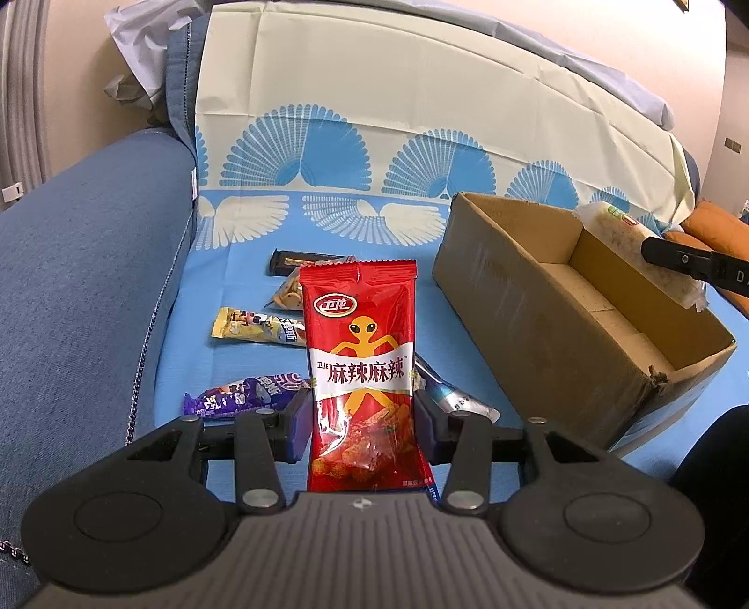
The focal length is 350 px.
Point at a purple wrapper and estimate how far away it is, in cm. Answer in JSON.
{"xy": [274, 392], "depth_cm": 27.0}
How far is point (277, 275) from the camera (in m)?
0.439
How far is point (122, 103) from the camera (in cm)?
50.2
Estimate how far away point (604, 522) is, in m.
0.043
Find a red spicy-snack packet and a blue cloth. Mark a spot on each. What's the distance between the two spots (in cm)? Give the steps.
Red spicy-snack packet: pixel (357, 305), depth: about 17.2 cm
Blue cloth: pixel (92, 246), depth: about 19.4 cm
Gap across the image: about 20.2 cm
Depth gap = 19.4 - 17.2 = 2.2 cm
Distance = sqrt(gap across the image^2 + depth gap^2) = sqrt(20.2^2 + 2.2^2) = 20.3 cm
